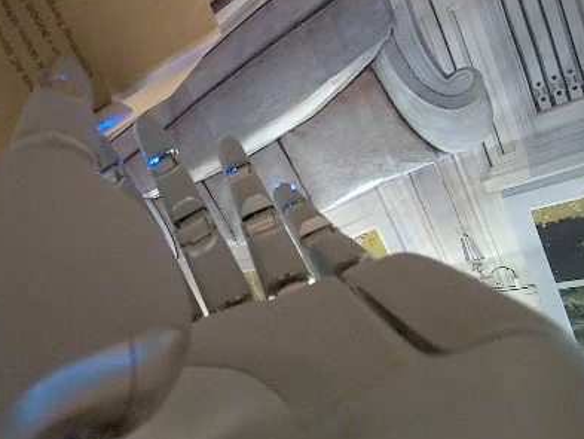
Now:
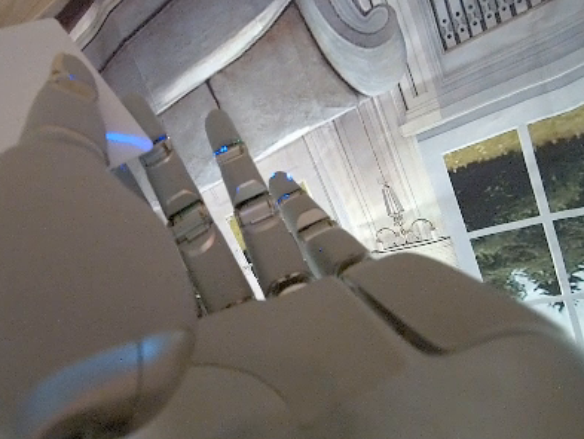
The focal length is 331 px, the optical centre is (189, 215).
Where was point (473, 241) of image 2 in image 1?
[562, 291]
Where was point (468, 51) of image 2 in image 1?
[565, 113]
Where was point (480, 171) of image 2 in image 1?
[574, 227]
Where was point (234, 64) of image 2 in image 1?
[305, 124]
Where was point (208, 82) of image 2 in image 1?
[279, 140]
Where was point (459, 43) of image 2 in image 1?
[555, 106]
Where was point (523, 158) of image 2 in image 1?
out of view
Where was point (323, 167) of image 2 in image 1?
[397, 215]
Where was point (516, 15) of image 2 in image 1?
out of view
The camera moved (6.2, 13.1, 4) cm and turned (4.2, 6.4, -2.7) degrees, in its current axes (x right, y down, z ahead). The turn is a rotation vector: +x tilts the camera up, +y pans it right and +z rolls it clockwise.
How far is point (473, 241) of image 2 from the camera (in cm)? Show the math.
Match in image 1: (562, 291)
Lens distortion: small, but non-square pixels can throw off triangulation
Estimated depth ≈ 50.5 cm
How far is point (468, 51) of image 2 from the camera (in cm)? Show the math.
Match in image 1: (565, 113)
Lens distortion: small, but non-square pixels can throw off triangulation
Estimated depth ≈ 42.3 cm
